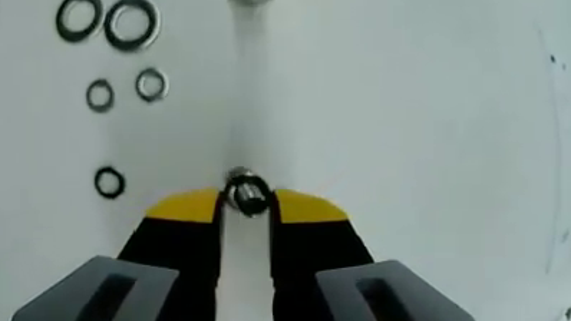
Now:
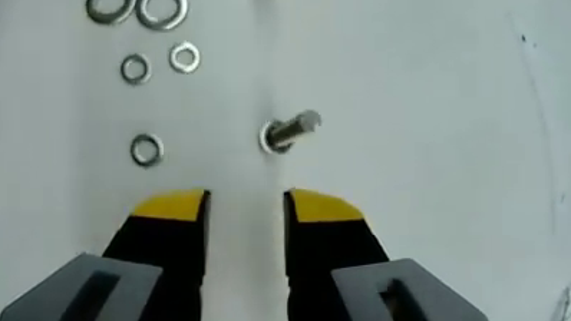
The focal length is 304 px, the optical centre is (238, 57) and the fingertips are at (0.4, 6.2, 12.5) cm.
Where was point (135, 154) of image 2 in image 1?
[100, 182]
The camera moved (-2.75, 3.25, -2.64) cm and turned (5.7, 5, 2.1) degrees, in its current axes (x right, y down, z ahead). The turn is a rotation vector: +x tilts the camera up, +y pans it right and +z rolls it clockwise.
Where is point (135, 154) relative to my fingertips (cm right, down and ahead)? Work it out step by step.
Same point in image 1: (100, 182)
Lens distortion: too large to triangulate
Depth by eye ~ 15.7 cm
Right of the camera ~ -5.7 cm
Down from the camera ~ 5.4 cm
From the fingertips = (right, down, depth) - fingertips = (-5.7, 5.4, 15.7) - (0.4, 6.2, 12.5) = (-6.1, -0.8, 3.2) cm
Is that point where the fingertips would close? no
